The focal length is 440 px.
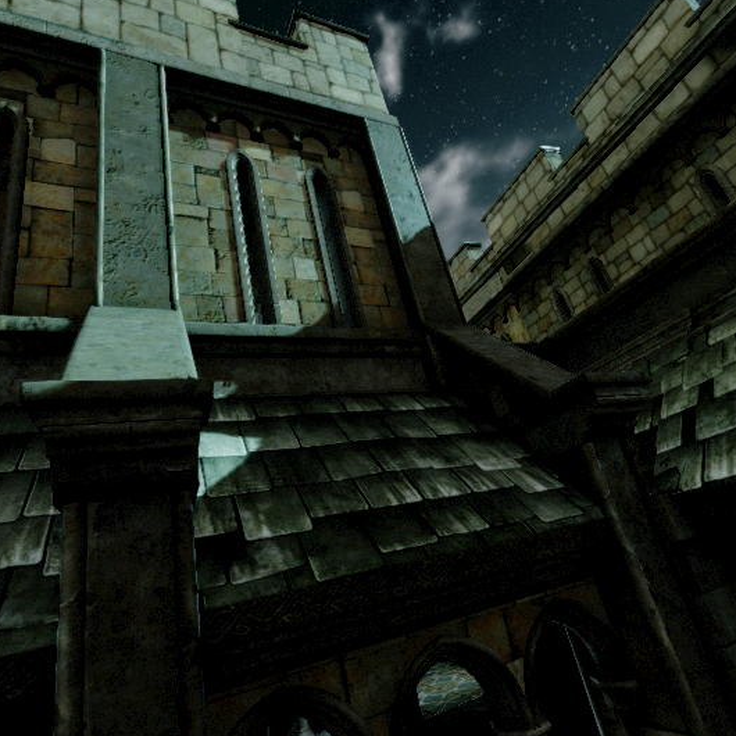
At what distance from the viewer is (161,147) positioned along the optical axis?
478 centimetres

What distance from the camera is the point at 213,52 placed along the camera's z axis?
19.4 feet

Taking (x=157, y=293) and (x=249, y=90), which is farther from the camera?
(x=249, y=90)

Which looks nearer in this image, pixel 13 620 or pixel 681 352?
pixel 13 620

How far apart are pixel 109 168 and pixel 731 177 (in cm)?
850

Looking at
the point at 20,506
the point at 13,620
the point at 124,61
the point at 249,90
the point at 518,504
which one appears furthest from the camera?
the point at 249,90

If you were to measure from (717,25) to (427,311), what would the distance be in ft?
21.4

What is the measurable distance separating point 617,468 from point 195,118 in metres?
5.88

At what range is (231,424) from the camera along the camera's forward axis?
3.45 metres

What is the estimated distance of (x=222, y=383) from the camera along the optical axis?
4.05 meters

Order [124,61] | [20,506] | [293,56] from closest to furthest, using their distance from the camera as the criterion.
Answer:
[20,506], [124,61], [293,56]

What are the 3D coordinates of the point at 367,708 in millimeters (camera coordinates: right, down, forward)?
(-2, 1814, 2259)

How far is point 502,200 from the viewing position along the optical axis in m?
11.1

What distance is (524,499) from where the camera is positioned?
3127 mm

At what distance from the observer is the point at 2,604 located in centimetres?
180

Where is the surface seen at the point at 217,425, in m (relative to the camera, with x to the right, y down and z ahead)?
(-1.15, 0.45, 3.40)

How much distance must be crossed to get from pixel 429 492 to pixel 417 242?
3.61 metres

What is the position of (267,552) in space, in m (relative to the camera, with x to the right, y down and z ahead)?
(-0.53, 0.98, 2.30)

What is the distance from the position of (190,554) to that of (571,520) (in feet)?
7.96

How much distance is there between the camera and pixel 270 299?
4.71 meters

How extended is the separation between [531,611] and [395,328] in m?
3.23

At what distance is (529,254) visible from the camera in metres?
10.3

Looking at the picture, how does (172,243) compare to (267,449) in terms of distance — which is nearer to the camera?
(267,449)
